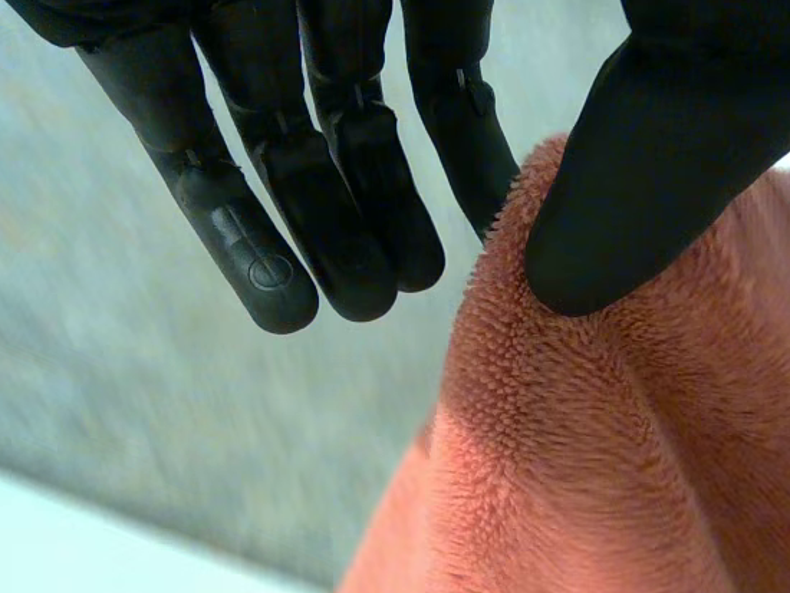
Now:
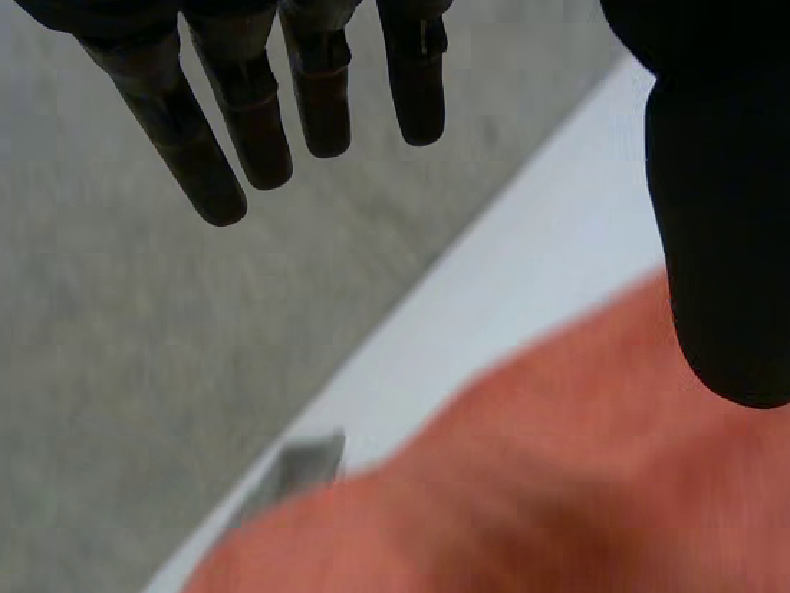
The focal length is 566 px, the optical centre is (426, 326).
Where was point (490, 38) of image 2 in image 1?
out of view
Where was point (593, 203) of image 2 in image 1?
out of view
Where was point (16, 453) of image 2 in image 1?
[265, 380]
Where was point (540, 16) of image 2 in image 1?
out of view
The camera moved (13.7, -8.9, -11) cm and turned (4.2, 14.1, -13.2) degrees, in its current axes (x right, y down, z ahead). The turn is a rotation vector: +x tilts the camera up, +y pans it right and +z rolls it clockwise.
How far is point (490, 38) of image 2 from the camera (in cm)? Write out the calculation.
Same point in image 1: out of view, so can't triangulate
Depth ≈ 70.2 cm
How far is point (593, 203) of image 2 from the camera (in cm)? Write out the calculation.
Same point in image 1: out of view, so can't triangulate
Depth ≈ 57.9 cm
